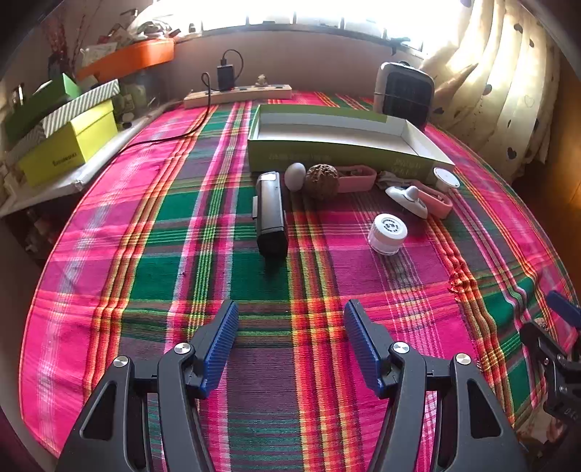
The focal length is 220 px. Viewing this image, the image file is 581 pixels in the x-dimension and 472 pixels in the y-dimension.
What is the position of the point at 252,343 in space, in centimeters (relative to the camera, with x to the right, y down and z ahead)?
(-2.0, 5.3, 11.4)

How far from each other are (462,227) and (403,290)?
0.123 m

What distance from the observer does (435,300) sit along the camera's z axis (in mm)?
132

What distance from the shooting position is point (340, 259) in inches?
6.01

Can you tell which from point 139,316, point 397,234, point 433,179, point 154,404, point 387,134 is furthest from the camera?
point 387,134

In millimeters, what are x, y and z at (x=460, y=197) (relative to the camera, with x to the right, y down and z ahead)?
(218, -63, 221)

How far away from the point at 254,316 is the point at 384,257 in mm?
100

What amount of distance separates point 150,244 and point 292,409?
15.4cm

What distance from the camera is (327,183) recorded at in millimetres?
172

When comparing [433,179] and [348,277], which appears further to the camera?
[433,179]

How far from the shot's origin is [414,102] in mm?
303

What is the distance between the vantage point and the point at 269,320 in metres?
0.123

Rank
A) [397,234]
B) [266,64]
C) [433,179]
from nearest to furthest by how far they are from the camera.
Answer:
[397,234] → [433,179] → [266,64]

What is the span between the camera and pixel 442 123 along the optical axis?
0.520 metres

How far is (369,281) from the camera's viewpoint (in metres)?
0.142

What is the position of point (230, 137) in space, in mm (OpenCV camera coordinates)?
(-84, -153, 278)

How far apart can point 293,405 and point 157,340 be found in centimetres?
8.6

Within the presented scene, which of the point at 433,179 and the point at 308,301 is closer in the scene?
the point at 308,301

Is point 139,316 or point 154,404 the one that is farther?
point 139,316

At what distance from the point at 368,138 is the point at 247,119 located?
197 mm

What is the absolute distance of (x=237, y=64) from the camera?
48.1 cm

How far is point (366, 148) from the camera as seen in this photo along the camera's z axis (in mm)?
194

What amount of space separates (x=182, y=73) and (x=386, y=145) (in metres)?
0.633
